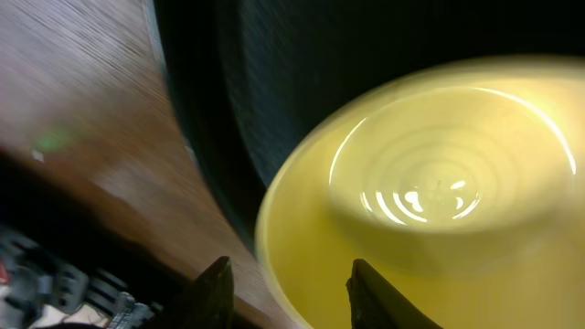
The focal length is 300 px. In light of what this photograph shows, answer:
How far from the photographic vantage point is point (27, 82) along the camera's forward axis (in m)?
0.157

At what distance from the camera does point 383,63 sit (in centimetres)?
10.8

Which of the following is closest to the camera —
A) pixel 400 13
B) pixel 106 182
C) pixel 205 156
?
pixel 400 13

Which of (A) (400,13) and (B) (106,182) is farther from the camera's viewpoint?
(B) (106,182)

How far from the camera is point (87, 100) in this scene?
0.500ft

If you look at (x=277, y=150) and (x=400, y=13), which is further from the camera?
(x=277, y=150)

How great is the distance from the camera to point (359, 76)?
0.112 m

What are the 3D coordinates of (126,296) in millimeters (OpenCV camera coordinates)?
(-107, 87, 193)

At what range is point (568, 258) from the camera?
109 millimetres

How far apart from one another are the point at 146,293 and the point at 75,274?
0.149ft

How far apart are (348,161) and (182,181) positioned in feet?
0.301

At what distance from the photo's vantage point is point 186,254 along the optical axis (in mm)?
189

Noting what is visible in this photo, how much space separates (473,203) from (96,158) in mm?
194

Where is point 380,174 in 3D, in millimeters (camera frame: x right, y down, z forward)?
(38, 4, 123)

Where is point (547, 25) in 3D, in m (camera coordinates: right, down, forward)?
(0.080, -0.043, 0.092)

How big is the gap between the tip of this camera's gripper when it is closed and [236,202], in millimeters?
48

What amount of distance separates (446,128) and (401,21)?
0.042 metres

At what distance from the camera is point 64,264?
18.4 cm

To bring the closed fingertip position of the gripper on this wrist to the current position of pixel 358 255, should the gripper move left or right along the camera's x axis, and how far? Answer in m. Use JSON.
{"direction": "right", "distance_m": 0.031}

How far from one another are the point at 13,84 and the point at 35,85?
0.61 inches

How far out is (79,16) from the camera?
131 millimetres

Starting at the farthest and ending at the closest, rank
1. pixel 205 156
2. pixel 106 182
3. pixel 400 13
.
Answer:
pixel 106 182 > pixel 205 156 > pixel 400 13

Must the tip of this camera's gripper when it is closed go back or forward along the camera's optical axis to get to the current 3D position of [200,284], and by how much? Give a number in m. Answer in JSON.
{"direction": "back", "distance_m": 0.022}

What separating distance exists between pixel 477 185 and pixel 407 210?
0.093ft

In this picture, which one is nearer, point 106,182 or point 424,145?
point 424,145

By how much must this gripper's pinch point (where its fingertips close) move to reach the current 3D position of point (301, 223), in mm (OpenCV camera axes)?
(5, -11, 23)

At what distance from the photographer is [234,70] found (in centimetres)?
12.1
